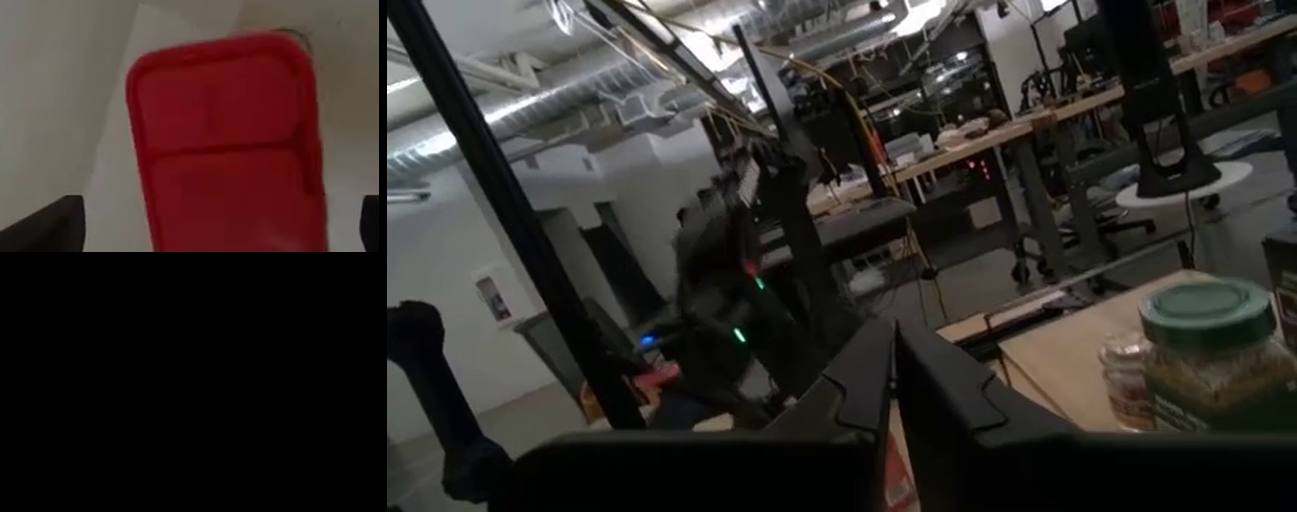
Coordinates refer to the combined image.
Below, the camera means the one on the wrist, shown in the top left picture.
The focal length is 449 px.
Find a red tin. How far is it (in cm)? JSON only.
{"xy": [230, 160], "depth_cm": 11.4}
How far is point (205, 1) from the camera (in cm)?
18.9
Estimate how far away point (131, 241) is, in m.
0.228
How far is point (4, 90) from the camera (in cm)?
22.7
